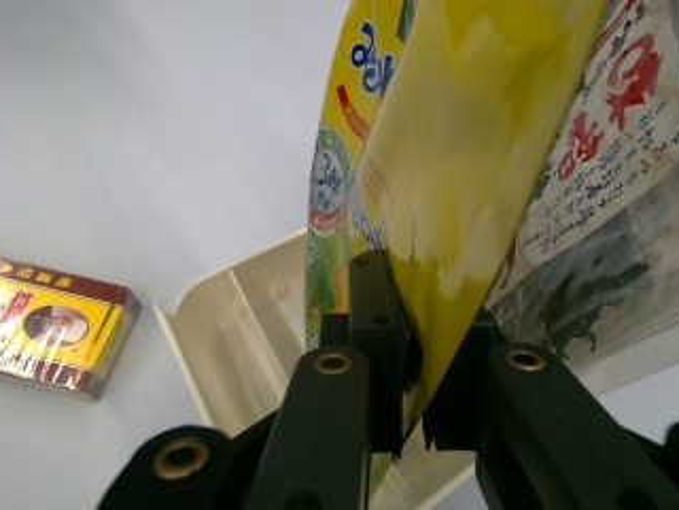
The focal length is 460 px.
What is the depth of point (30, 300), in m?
0.245
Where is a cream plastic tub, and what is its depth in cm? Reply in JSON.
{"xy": [234, 324], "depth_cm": 27.3}
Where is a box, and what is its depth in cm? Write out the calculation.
Location: (18, 321)
Opposite edges: (2, 374), (27, 264)
Size in the image = sqrt((27 - 2)**2 + (374 - 264)**2) = 113 px
Real size ~ 6.0 cm
Depth = focal length * real size / size in the image = 460 * 6.0 / 113 = 24.4 cm
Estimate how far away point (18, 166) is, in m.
0.307
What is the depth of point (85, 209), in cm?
30.1
